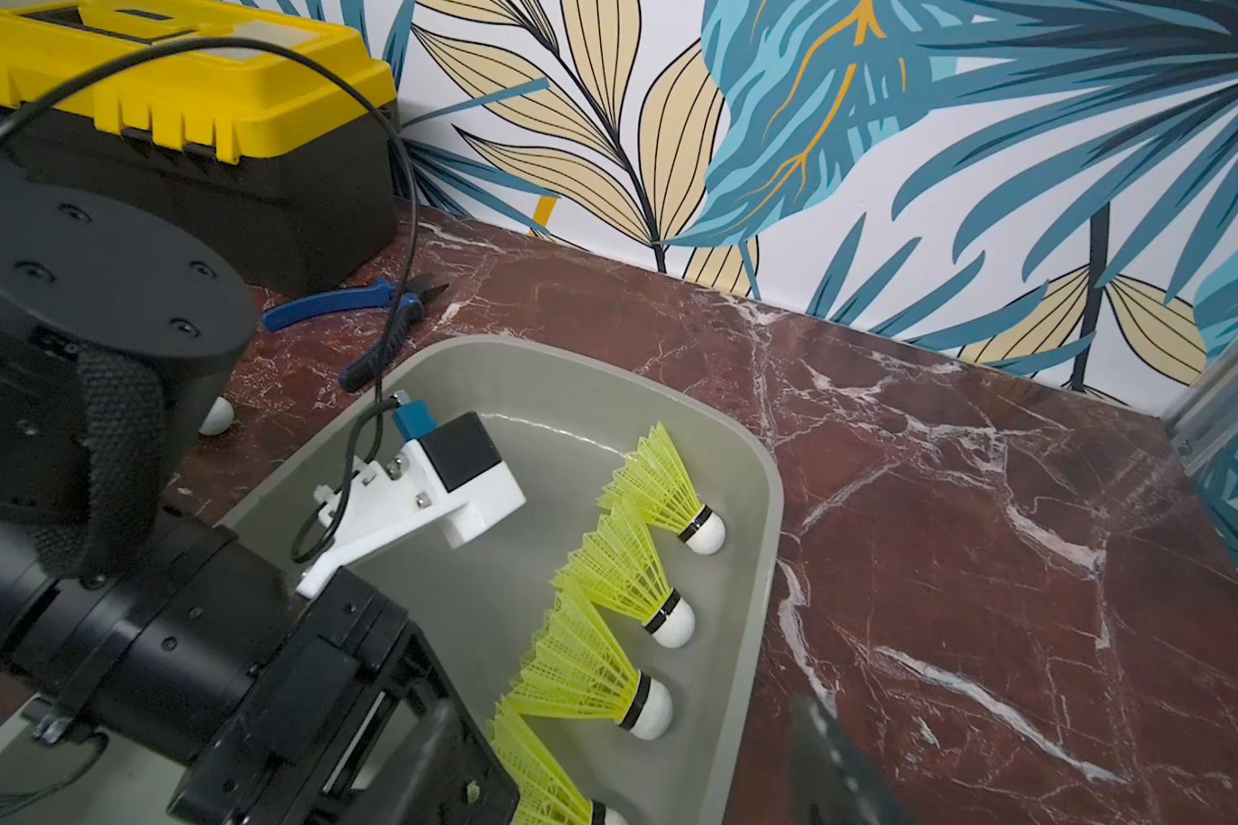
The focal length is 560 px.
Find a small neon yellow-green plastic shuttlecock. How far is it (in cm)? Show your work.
Pixel: (578, 680)
Opposite edges: (532, 643), (673, 708)
Size in the image = √((673 - 532)² + (708 - 643)²) = 155 px
Physical size ≈ 7.6 cm
Depth = focal length × physical size / size in the image = 560 × 7.6 / 155 = 27.5 cm
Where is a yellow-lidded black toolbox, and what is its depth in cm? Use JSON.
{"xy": [217, 137], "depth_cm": 39.5}
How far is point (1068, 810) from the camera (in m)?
0.283
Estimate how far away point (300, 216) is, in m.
0.454
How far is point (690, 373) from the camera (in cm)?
49.5
